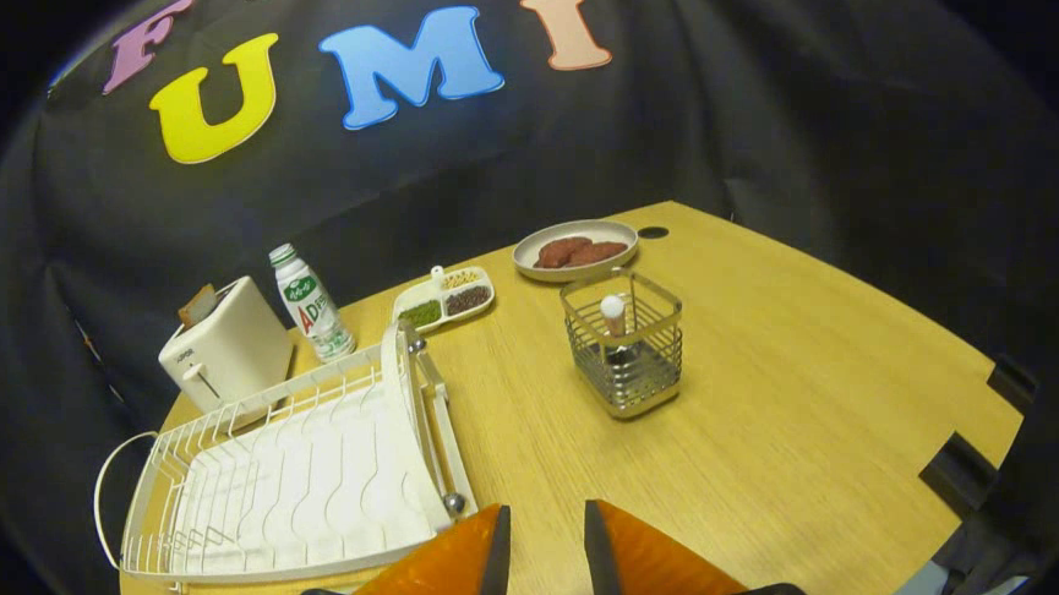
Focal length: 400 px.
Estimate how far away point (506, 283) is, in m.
0.599
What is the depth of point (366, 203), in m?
0.709
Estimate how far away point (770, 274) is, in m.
0.433
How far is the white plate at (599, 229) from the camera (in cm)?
62.7
